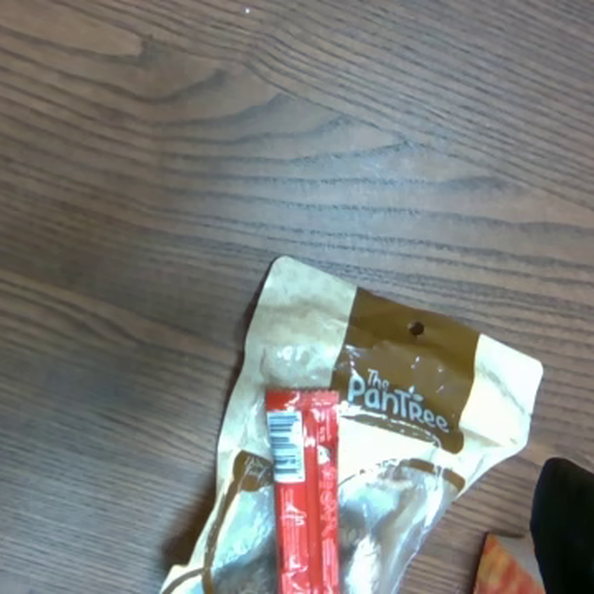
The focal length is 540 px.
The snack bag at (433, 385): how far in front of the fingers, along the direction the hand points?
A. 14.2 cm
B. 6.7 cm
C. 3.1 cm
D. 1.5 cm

A. 14.2 cm

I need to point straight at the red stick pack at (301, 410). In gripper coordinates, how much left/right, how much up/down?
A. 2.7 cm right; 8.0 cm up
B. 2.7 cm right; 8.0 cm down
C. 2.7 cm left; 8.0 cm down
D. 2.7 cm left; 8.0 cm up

B. 2.7 cm right; 8.0 cm down

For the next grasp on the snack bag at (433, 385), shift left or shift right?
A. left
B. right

B. right

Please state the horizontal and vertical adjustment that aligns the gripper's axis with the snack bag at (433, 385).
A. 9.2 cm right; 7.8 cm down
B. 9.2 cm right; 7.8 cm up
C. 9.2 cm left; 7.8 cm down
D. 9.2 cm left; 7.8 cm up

A. 9.2 cm right; 7.8 cm down

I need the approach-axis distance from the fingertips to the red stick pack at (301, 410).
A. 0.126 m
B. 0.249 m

A. 0.126 m

